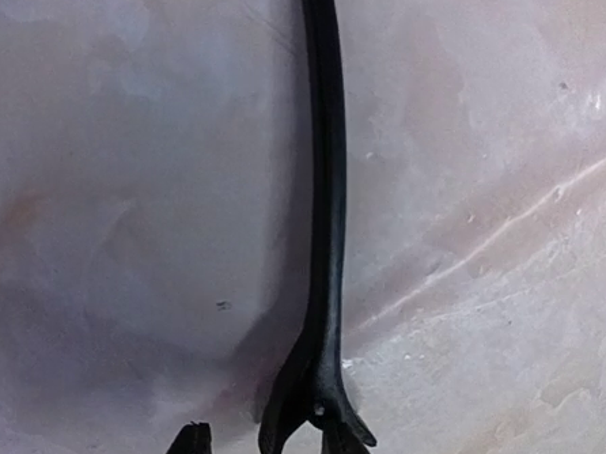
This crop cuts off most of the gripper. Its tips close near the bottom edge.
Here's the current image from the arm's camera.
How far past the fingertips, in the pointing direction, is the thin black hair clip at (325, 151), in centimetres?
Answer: around 2.4 centimetres
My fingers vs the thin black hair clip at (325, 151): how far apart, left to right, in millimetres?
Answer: right by 11 millimetres
